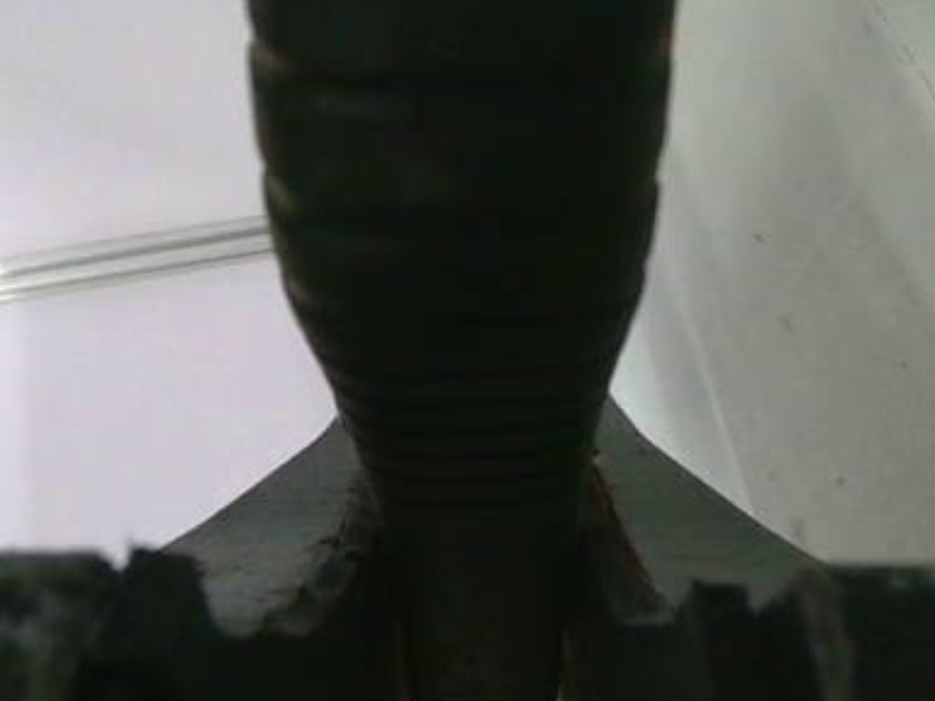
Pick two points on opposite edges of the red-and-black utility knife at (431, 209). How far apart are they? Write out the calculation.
Actual span ≈ 2.5 cm
Endpoints: (267, 205), (653, 216)
Span in pixels = √((653 − 267)² + (216 − 205)²) = 386 px
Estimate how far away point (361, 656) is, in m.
0.089
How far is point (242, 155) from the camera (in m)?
0.850
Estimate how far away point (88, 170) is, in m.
0.820
